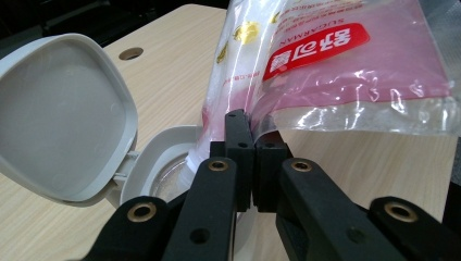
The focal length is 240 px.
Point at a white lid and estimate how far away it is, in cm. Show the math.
Location: (70, 116)
Edges: (68, 35), (68, 200)
Apparent size = 200 - 35 = 165 px
Real size ≈ 8.2 cm
Depth = focal length · real size / apparent size = 240 · 8.2 / 165 = 11.9 cm
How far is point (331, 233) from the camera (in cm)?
5.1
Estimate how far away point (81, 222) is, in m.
0.236
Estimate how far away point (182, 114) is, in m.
0.328
